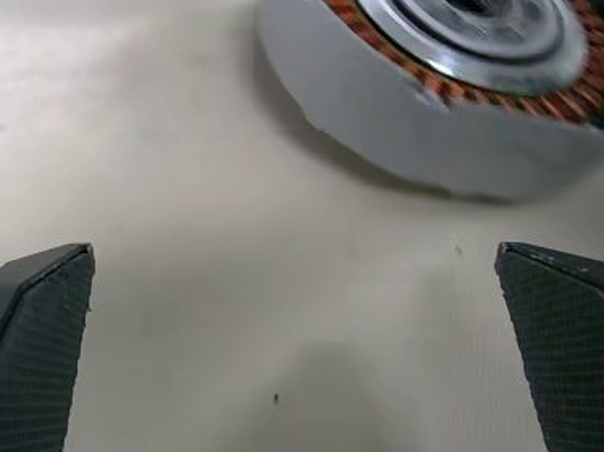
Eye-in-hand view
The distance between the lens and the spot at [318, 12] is 14 centimeters.
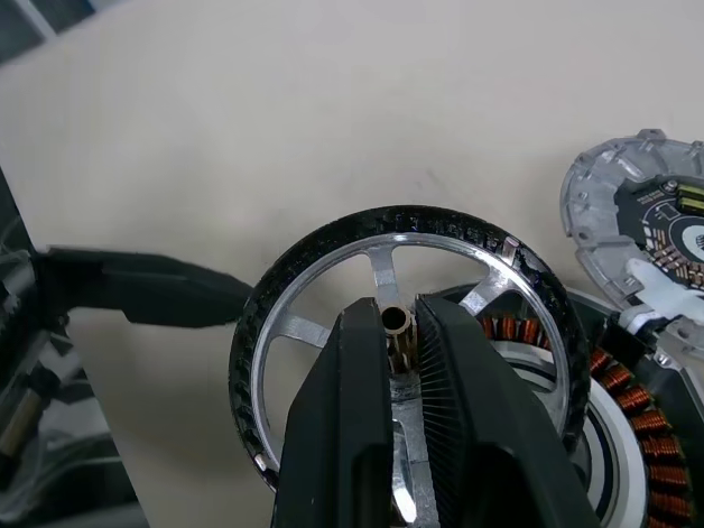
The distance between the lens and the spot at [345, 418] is 6 centimeters.
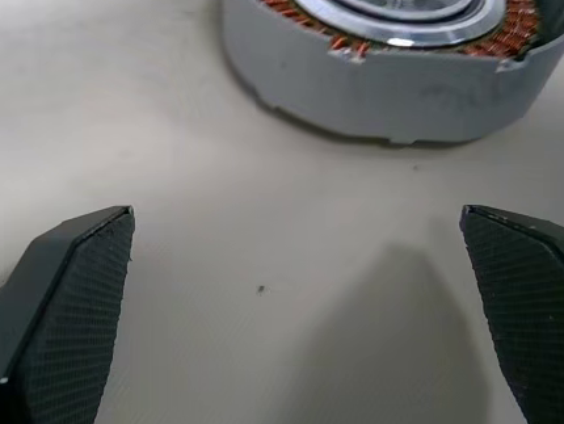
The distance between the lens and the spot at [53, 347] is 7 centimeters.
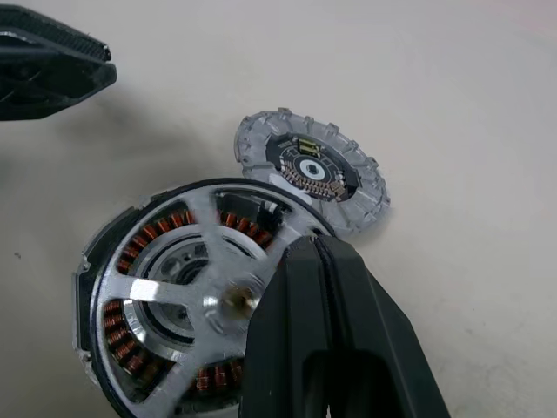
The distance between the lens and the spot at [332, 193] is 18 centimeters.
